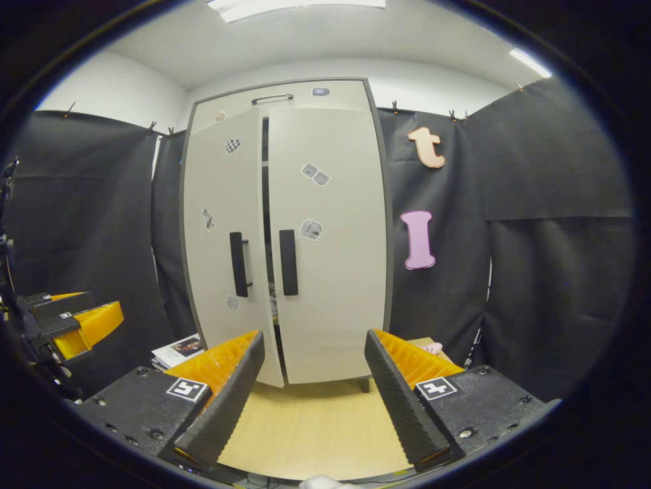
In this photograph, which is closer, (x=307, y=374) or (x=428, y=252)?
(x=307, y=374)

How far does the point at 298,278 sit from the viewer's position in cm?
42.6

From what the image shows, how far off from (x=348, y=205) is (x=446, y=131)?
40.47 inches

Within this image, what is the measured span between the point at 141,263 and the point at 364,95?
122.3cm

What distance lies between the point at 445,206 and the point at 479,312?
2.330ft

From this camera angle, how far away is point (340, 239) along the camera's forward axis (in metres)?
0.44

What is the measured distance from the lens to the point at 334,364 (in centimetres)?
46.2

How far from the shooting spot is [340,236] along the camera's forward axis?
0.44 m

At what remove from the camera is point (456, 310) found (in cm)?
98.9

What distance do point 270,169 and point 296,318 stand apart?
0.35m

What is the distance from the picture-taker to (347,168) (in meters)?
0.43

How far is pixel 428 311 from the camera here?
39.77 inches

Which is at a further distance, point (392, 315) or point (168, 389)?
point (392, 315)

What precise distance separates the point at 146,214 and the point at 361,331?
1151 millimetres

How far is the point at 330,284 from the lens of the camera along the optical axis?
44.3 cm

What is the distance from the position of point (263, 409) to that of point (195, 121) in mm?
992

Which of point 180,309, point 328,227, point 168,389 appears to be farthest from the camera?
point 180,309

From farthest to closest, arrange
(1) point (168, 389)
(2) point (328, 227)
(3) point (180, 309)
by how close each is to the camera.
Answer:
(3) point (180, 309) > (2) point (328, 227) > (1) point (168, 389)

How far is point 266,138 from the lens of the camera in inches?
15.67

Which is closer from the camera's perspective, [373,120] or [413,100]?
[373,120]

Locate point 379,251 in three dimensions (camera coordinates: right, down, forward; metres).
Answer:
(0.119, 0.017, 0.467)

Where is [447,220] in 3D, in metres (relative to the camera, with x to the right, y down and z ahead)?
(0.620, -0.141, 0.975)

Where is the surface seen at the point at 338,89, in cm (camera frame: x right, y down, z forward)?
(4.7, -47.6, 44.4)
